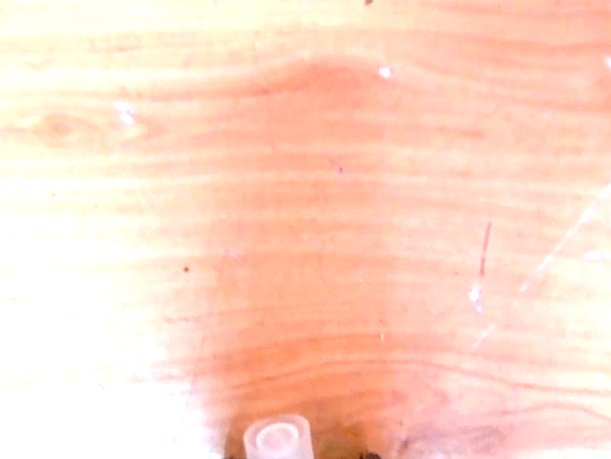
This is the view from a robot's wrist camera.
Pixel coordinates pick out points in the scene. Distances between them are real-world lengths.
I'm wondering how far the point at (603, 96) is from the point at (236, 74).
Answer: approximately 80 millimetres
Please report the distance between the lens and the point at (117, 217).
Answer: approximately 88 millimetres
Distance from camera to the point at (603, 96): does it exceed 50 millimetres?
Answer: yep
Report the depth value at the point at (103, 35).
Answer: approximately 85 millimetres
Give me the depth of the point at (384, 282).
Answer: approximately 90 millimetres
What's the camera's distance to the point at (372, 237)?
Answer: approximately 89 millimetres
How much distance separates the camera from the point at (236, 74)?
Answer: approximately 86 millimetres
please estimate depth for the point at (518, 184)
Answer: approximately 88 millimetres
